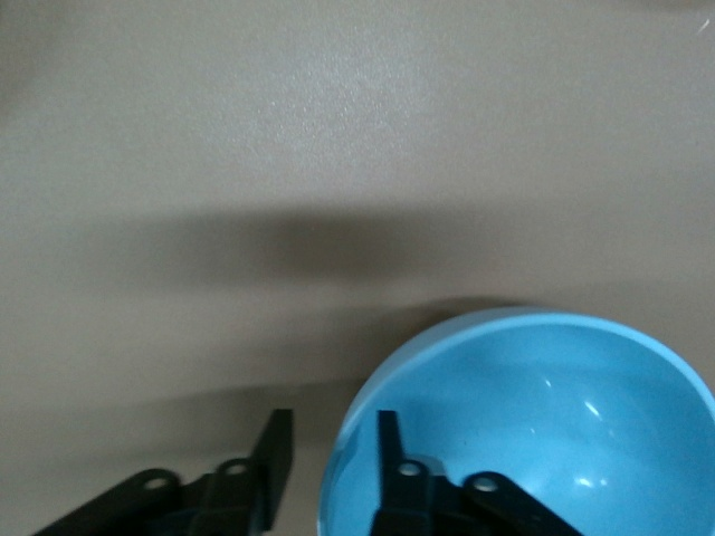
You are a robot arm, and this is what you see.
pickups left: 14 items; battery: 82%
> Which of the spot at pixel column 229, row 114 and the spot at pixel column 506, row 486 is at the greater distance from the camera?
spot at pixel column 229, row 114
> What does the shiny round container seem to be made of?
Probably plastic
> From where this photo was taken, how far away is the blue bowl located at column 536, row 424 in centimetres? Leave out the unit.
17.8
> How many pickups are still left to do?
14 items
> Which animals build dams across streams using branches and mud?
Beavers build dams out of branches and mud.
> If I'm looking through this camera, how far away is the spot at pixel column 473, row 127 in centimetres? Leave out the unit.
16.0
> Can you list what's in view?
A blue bowl, black gripper fingers, a plain greyish surface
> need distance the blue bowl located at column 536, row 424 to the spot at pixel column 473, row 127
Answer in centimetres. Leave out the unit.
12.2
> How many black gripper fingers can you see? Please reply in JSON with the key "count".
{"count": 2}
